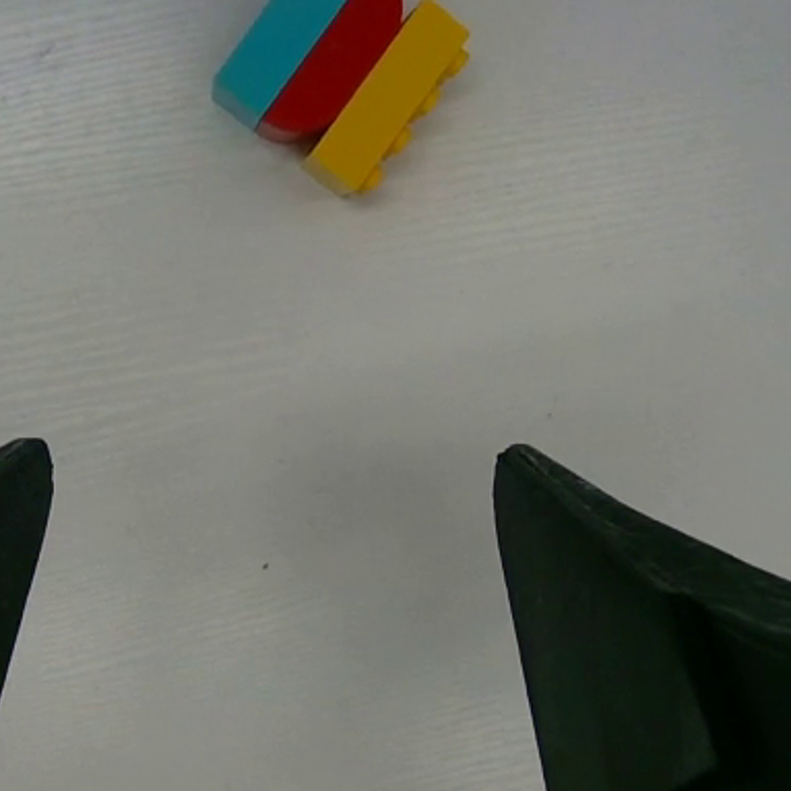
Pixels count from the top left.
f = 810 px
Query: Hey, how wide's the yellow lego?
Result: 0.020m.
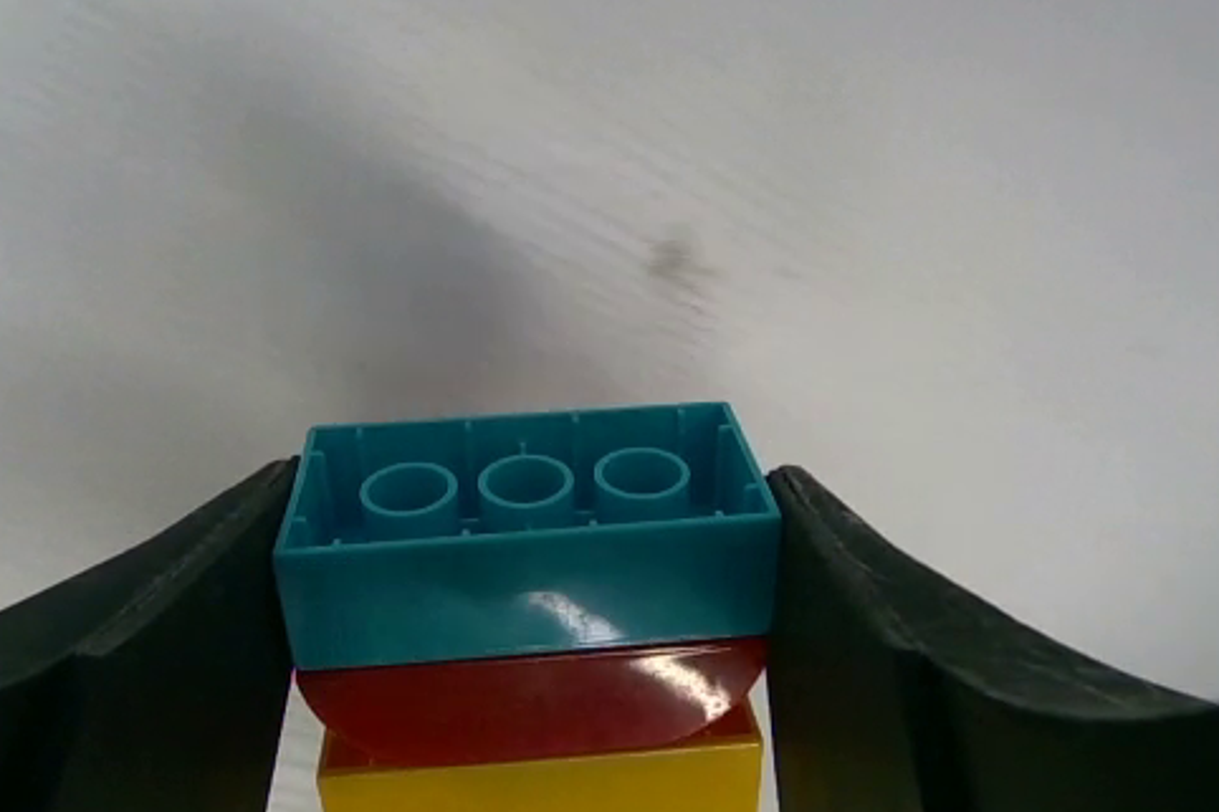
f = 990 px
Query: Hey, how wide's the cyan lego?
Result: 0.034m.
